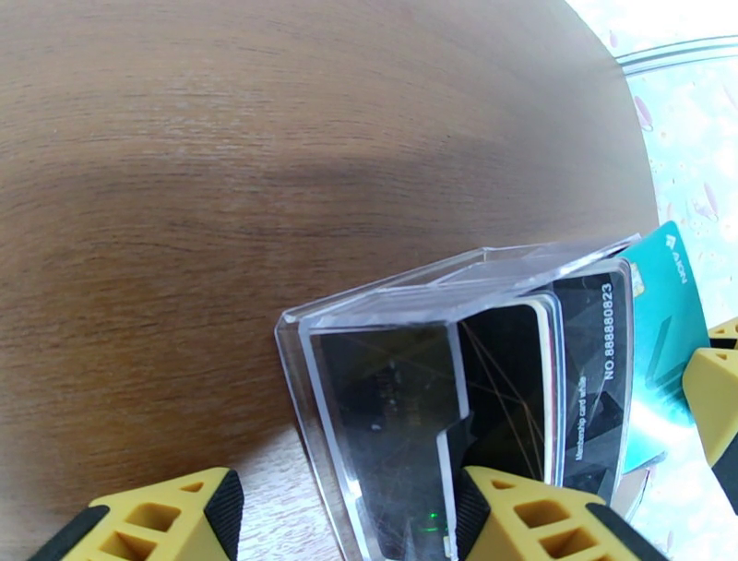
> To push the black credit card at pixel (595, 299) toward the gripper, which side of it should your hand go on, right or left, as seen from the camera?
right
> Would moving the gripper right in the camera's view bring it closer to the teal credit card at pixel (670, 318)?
yes
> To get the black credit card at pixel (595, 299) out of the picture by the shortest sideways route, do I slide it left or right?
right
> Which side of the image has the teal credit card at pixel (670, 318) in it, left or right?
right
